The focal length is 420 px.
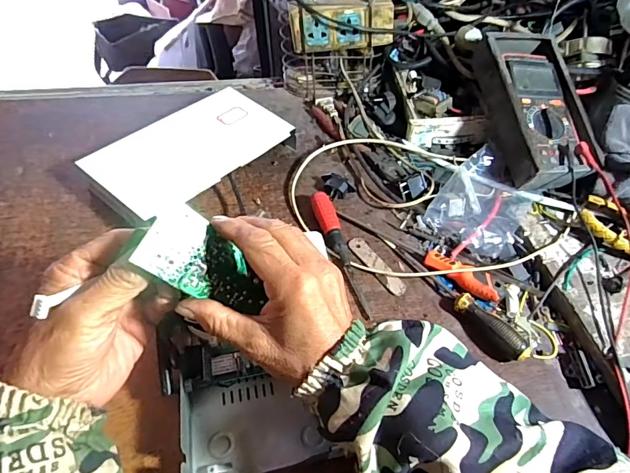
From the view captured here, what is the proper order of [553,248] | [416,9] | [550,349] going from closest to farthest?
[550,349] → [553,248] → [416,9]

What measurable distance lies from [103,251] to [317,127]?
384 mm

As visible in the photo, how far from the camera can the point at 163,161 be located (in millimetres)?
521

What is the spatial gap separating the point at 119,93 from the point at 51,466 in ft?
1.84

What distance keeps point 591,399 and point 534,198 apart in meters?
0.24

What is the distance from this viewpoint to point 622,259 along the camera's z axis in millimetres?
438

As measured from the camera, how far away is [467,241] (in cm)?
46.9

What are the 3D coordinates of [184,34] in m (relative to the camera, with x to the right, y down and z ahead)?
(-0.505, -0.802, 1.820)

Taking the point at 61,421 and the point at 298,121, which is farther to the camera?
the point at 298,121

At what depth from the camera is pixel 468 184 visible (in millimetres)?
515

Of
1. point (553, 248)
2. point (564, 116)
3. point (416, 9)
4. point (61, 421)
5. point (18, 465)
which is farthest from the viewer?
point (416, 9)

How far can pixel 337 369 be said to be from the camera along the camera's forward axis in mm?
279

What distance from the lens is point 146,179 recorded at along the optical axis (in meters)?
0.50

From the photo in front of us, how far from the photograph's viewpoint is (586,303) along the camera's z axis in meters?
0.40

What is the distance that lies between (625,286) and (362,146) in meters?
0.37

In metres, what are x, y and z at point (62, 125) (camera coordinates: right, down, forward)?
(-0.330, -0.145, 0.618)

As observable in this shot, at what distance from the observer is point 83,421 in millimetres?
292

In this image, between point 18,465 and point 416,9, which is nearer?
point 18,465

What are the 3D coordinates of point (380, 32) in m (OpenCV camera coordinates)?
(0.091, -0.270, 0.568)

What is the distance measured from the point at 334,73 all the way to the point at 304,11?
0.12 meters

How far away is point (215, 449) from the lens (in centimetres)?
35.1

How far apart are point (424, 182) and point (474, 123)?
0.14 metres
